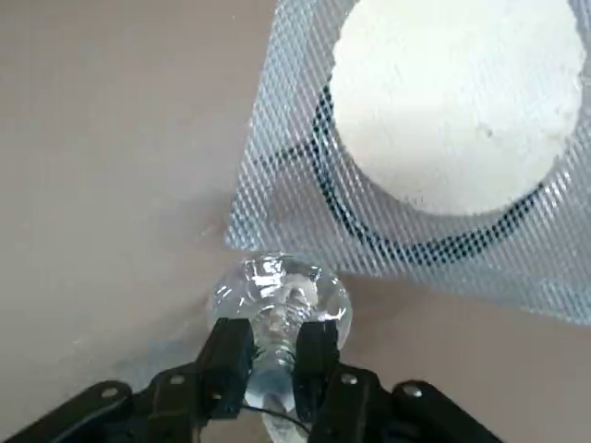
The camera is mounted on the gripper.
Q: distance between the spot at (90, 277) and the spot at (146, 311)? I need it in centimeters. 4.4 cm
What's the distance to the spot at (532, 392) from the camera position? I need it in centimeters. 26.5 cm
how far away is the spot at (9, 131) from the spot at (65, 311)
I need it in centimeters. 12.4 cm
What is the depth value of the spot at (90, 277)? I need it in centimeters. 24.1 cm
